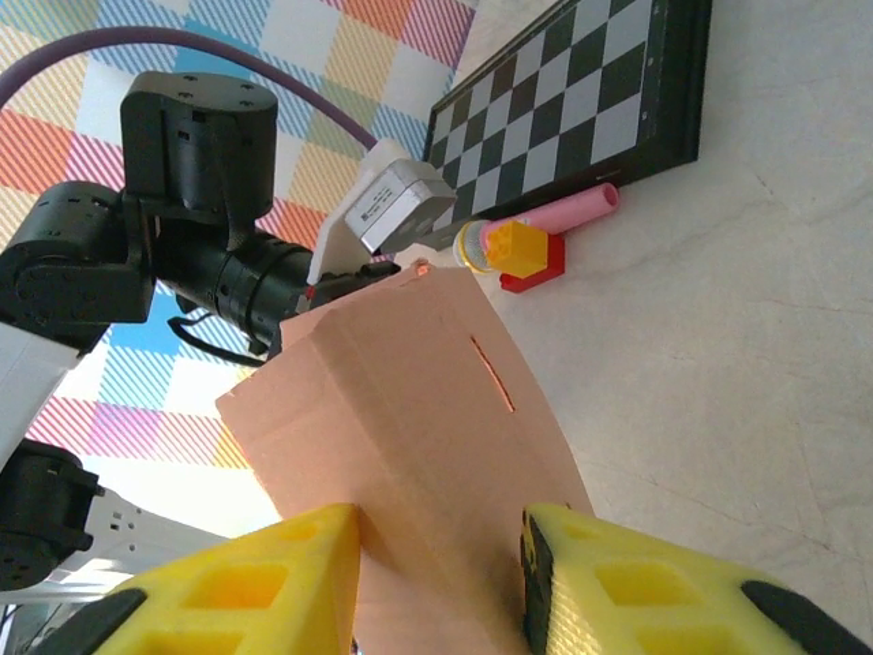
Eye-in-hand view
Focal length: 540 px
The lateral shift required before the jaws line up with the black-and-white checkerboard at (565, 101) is eleven centimetres right.
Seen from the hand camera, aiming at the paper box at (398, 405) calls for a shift up.
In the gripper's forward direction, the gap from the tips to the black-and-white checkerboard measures forty centimetres.
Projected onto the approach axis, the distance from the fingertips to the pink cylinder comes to thirty-four centimetres.
